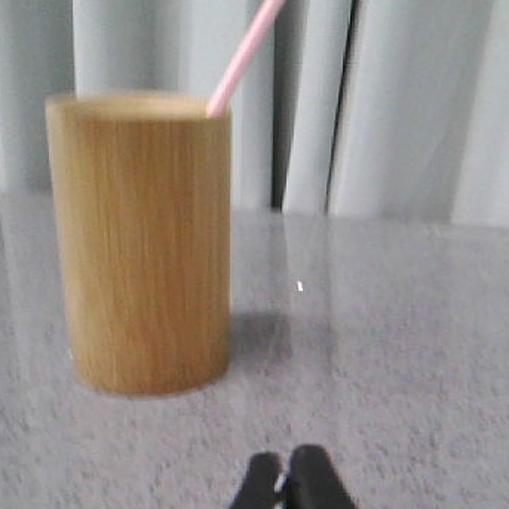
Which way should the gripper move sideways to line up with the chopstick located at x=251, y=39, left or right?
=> left
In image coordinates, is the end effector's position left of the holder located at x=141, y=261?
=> No.
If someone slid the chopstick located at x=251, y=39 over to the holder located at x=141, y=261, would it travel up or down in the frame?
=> down
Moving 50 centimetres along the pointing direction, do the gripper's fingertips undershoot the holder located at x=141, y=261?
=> No.
